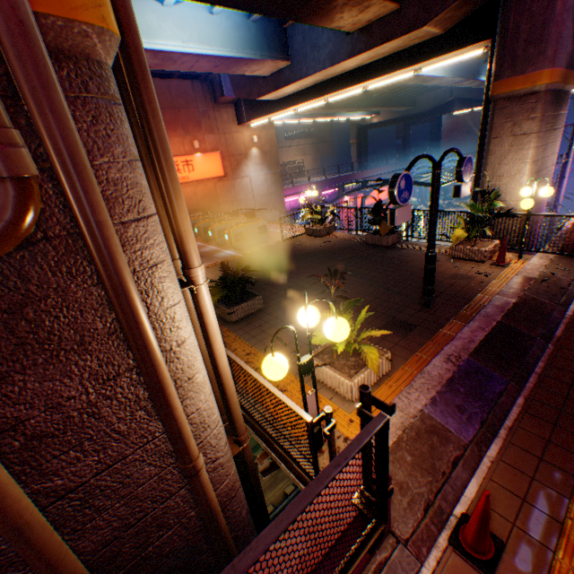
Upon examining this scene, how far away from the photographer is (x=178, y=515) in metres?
3.13

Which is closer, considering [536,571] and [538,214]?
[536,571]

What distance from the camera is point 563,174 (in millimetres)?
14188

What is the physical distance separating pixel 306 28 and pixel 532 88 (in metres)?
8.94

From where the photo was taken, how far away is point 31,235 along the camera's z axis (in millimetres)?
1835

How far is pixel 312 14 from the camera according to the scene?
8.98 meters

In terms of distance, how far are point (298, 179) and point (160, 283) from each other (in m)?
55.2

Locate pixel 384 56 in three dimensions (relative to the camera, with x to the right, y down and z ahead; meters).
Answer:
(3.81, -9.03, 11.23)

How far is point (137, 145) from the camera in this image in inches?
115

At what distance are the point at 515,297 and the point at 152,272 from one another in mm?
7744

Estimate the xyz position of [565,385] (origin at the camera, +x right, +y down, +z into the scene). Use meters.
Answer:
(4.45, 1.57, 4.59)

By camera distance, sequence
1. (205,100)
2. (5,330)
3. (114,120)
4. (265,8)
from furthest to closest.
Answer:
(205,100), (265,8), (114,120), (5,330)

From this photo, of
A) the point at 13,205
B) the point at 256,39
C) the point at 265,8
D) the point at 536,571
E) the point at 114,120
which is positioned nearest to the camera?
the point at 13,205

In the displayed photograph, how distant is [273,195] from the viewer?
2347cm

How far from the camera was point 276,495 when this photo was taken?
10555 millimetres

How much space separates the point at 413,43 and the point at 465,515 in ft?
44.4

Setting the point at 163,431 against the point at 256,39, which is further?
the point at 256,39

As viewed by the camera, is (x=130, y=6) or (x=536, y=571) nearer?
(x=130, y=6)

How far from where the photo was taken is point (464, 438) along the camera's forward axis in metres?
3.93

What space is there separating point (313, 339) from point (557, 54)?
33.2ft

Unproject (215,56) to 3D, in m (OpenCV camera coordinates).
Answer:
(-2.77, -8.97, 11.15)

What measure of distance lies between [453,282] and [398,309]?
221cm

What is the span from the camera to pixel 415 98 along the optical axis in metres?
38.4
